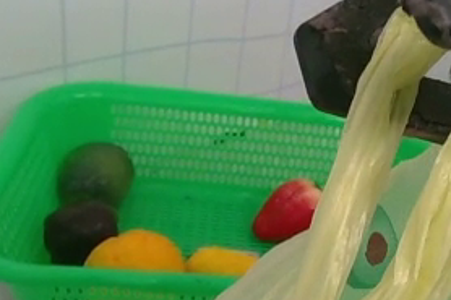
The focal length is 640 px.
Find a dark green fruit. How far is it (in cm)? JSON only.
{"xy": [94, 172], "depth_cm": 54.3}
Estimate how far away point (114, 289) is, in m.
0.413
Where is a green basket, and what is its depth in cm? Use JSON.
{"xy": [211, 154], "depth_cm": 62.0}
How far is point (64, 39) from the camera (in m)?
0.553
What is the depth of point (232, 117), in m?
0.603
